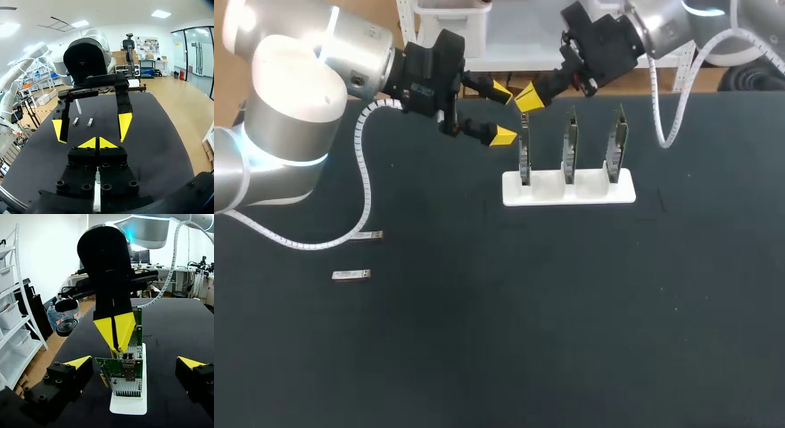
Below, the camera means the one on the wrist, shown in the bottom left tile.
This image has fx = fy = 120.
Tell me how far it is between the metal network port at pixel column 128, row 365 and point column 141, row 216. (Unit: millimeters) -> Close to 286 millimeters.
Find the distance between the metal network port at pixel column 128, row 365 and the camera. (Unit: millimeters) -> Its depth is about 141 millimeters.
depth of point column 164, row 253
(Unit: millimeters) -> Depth: 2256 millimeters.
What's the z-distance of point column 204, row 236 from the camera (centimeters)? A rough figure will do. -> 153 centimeters or so.
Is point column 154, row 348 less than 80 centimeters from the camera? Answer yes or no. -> Yes
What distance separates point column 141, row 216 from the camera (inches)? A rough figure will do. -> About 6 inches.
